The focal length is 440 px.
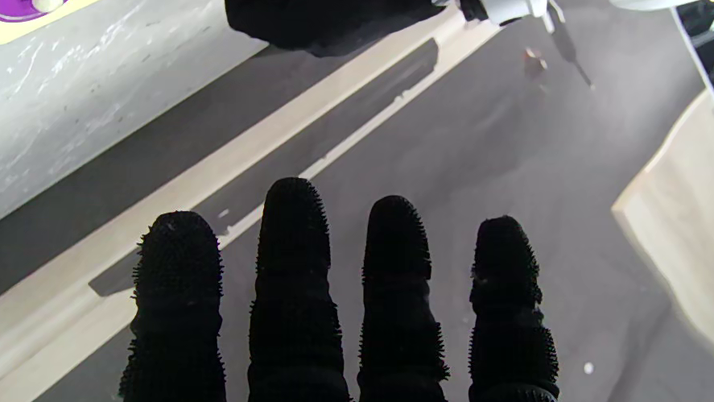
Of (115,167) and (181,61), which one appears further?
(115,167)

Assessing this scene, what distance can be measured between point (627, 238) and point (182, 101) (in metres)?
0.862

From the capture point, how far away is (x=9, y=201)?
452mm

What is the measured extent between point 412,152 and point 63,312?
1.560 feet

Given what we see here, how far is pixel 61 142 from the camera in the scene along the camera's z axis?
422 mm

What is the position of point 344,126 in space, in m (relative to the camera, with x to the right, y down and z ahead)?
(-0.016, -0.107, 0.639)

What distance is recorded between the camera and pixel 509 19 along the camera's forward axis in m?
0.244

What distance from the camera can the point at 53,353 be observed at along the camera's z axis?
0.476m

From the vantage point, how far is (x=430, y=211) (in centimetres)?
68.4

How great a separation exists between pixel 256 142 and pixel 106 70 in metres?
0.233

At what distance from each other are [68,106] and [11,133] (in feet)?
0.140

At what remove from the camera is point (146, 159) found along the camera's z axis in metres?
0.534

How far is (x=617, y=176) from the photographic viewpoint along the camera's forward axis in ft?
2.857

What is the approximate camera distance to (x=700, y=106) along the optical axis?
1.025 m

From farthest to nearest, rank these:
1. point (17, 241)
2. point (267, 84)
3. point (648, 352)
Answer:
point (648, 352)
point (267, 84)
point (17, 241)

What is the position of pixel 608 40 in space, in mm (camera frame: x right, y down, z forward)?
(543, -346, 896)

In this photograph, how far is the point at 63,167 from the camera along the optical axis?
47.7 centimetres

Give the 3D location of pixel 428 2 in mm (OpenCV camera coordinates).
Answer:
(43, -117, 256)

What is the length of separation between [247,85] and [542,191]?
0.538 meters

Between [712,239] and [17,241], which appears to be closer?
[17,241]

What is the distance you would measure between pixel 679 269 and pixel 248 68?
3.282ft

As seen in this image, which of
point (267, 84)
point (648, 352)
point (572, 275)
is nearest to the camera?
point (267, 84)

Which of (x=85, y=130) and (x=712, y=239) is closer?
(x=85, y=130)
